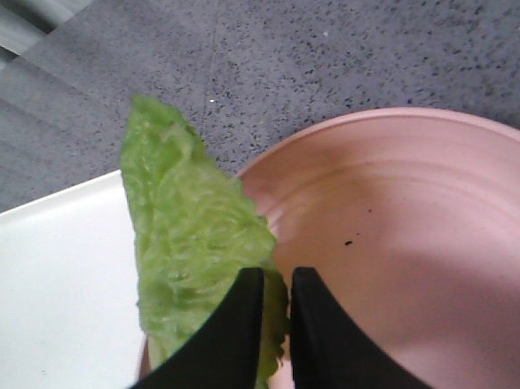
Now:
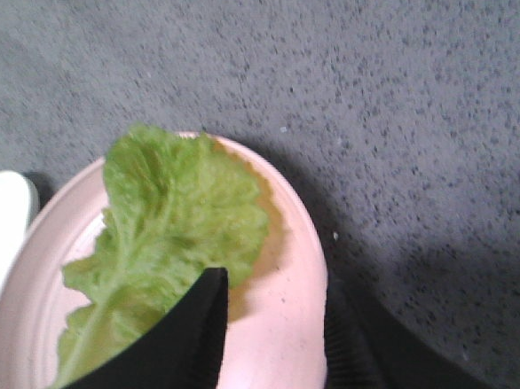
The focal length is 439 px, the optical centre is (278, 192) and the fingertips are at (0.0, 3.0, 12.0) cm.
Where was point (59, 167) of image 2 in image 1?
[216, 152]
